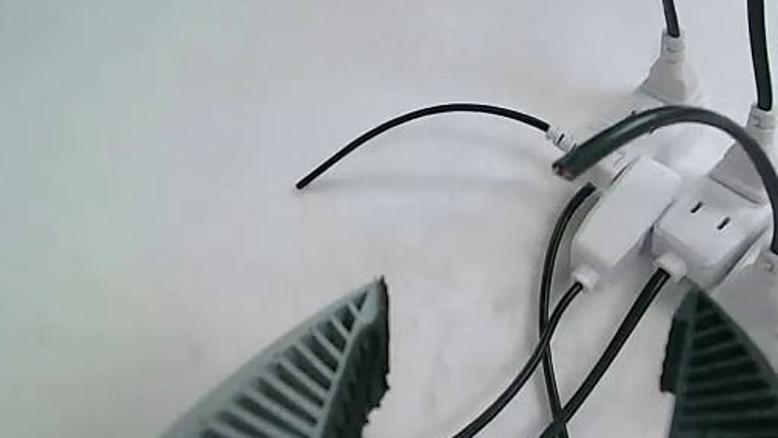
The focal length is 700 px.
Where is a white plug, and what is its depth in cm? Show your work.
Location: (621, 215)
Edges: (574, 279), (662, 165)
Size in pixels = sqrt((662 - 574)**2 + (279 - 165)**2) = 144 px
Real size ~ 5.3 cm
Depth = focal length * real size / size in pixels = 700 * 5.3 / 144 = 25.8 cm
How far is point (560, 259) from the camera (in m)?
0.26
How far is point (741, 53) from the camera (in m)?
0.29
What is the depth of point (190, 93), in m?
0.33
